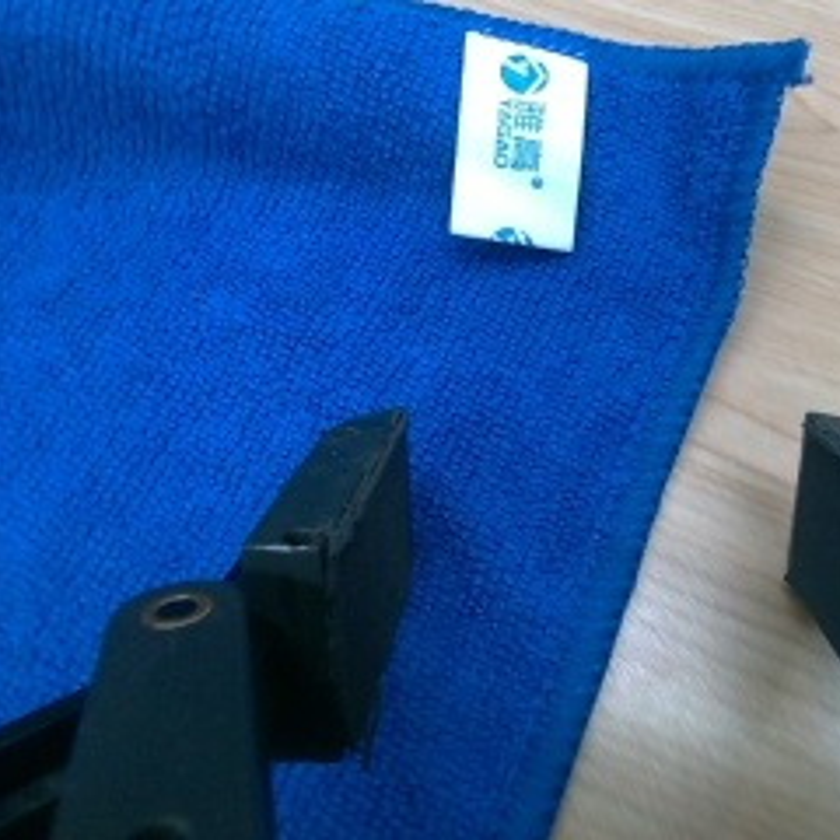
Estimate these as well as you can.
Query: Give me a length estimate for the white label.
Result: 1.3 in
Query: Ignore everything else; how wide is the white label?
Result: 0.8 in
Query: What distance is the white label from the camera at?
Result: 4.8 in
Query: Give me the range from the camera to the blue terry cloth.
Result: 4.8 in
